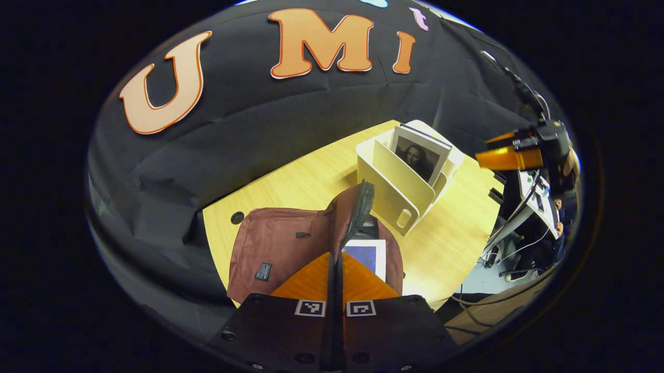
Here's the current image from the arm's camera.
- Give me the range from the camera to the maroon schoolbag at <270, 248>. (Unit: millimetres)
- 356 millimetres
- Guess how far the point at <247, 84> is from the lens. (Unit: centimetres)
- 29.7 centimetres
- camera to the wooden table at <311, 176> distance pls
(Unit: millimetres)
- 615 millimetres
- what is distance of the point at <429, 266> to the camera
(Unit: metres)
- 0.347 metres
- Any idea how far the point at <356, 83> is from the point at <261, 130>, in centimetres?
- 39.6 centimetres
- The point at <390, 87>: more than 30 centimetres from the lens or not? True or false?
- True
